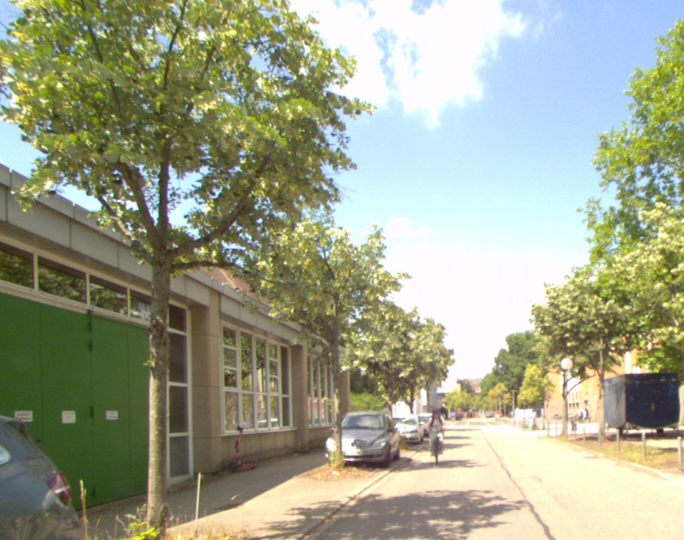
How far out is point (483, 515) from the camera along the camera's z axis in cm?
792

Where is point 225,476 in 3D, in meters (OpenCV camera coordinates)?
(-3.03, 5.39, 14.85)

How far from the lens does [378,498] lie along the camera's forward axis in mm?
10227

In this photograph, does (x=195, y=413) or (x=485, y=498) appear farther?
(x=195, y=413)

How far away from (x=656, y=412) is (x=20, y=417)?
76.2 ft

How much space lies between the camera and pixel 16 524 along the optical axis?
3462 mm

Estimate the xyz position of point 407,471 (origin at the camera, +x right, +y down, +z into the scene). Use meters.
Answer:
(1.81, 5.54, 14.93)

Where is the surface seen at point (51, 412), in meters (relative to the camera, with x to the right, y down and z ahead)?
(-4.50, 2.33, 9.81)

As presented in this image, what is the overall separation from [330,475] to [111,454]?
4.90m

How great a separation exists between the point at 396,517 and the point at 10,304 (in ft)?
21.3

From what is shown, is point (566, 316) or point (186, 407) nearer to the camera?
point (186, 407)

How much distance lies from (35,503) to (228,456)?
12.0 meters

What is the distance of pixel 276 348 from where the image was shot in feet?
67.1

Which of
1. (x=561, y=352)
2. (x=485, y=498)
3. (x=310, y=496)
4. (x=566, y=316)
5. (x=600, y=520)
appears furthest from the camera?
(x=561, y=352)

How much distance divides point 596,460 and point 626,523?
10.4m

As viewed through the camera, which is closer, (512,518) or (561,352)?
(512,518)

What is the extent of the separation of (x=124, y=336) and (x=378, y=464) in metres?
6.75

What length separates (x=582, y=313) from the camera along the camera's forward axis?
69.8ft

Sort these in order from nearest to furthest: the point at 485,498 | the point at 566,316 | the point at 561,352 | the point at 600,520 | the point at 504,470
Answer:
1. the point at 600,520
2. the point at 485,498
3. the point at 504,470
4. the point at 566,316
5. the point at 561,352

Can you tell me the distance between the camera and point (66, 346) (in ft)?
34.3

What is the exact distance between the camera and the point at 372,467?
16193mm

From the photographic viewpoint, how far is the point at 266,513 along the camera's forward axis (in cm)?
945

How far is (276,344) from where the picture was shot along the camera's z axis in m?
20.3
